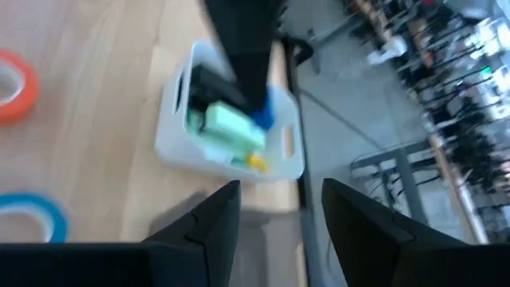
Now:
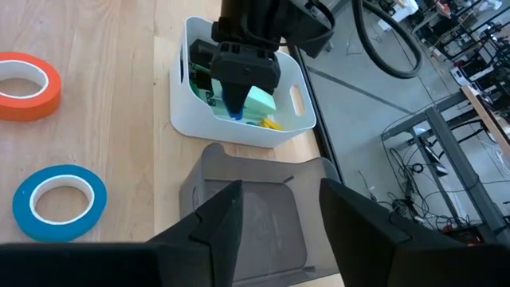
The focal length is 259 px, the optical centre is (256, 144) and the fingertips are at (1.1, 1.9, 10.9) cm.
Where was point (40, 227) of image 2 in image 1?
out of view
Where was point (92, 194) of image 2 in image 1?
[52, 224]
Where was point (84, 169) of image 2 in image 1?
[46, 197]
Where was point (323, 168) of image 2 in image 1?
[300, 218]
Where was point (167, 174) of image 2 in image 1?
[140, 206]
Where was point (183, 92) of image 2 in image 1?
[176, 123]
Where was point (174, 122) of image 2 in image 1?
[159, 148]
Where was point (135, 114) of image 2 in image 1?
[117, 132]
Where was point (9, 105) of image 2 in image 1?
out of view
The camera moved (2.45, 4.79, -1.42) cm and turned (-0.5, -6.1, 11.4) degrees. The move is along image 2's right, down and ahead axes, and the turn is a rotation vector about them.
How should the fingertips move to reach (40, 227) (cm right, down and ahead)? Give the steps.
Match in image 1: out of view, so can't triangulate
Depth ≈ 19.7 cm
Right of the camera ≈ -16.6 cm
Down from the camera ≈ 6.3 cm
From the fingertips = (right, down, depth) - fingertips = (-16.6, 6.3, 19.7) - (1.1, 1.9, 10.9) = (-17.7, 4.4, 8.8) cm
Between the fingers? no
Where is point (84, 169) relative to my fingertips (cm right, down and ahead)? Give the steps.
Match in image 1: (46, 197)
Lens distortion: small
Without the rotation = (46, 197) rotated by (0.5, 6.1, -11.4) degrees = (101, 226)
Disparity in y = 226 - 169 = 57 px
Pixels from centre = 226 - 144 = 82 px
Depth = (focal length · move down - pixels from centre · move ahead) / disparity = (259 · 4.79 - 82 · (-1.42)) / 57 = (1240.61 - (-116.44)) / 57 = 1357.05 / 57 = 23.8 cm
Right of the camera = (x - centre x) · depth / focal length = (84 - 256) · 23.8 / 259 = -15.8 cm
Down from the camera = (y - centre y) · depth / focal length = (169 - 144) · 23.8 / 259 = 2.3 cm
From the fingertips = (right, down, depth) - fingertips = (-15.8, 2.3, 23.8) - (1.1, 1.9, 10.9) = (-16.9, 0.4, 12.9) cm
Between the fingers? no
